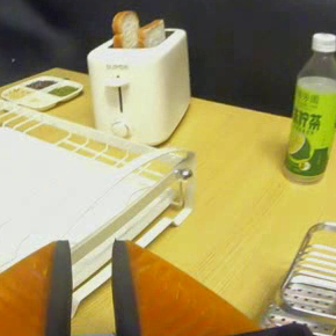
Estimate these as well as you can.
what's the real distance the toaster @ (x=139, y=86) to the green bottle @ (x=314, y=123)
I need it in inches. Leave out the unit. 9.4
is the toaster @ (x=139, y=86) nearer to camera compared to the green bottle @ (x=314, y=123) No.
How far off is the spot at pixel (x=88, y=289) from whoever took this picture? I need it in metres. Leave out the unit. 0.324
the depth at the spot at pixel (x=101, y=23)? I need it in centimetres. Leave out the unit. 82.4
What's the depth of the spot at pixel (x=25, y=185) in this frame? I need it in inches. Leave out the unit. 19.0
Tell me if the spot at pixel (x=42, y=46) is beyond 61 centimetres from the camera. Yes.
